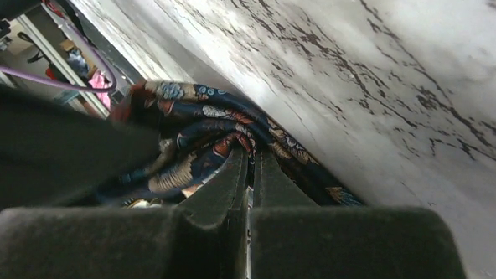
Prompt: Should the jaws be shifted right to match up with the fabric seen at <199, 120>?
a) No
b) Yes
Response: a

